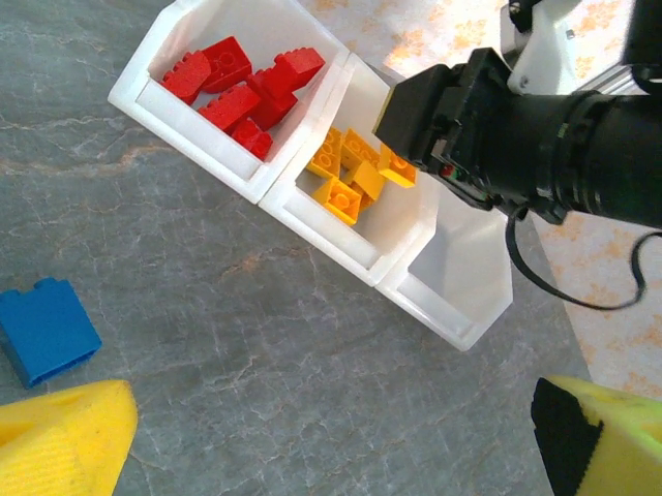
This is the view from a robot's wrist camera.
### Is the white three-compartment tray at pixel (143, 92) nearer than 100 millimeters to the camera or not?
No

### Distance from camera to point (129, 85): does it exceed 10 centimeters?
Yes

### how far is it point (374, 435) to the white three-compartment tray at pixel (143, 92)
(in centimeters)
29.9 centimeters

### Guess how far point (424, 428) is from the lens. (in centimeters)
35.1 centimeters

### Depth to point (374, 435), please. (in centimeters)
31.6 centimeters

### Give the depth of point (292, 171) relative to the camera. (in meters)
0.299 meters

